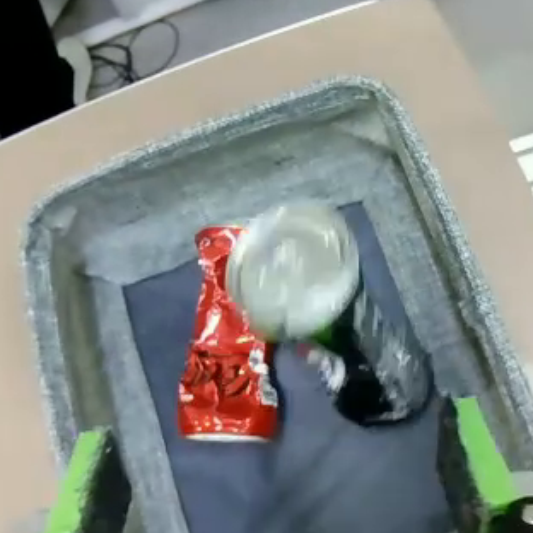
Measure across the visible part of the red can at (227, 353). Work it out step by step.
Physical span ≈ 11.5 cm
Opposite edges: (227, 226), (227, 439)
Span in the image = 439 - 226 = 213 px
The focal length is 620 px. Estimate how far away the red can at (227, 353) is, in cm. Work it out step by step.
Distance from the camera = focal length × physical span / span in the image = 620 × 11.5 / 213 = 33.5 cm
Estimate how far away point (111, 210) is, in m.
0.363
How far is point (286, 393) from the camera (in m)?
0.353
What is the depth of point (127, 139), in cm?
43.2
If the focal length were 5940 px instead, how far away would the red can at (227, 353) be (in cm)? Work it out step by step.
Distance from the camera = focal length × physical span / span in the image = 5940 × 11.5 / 213 = 320.7 cm
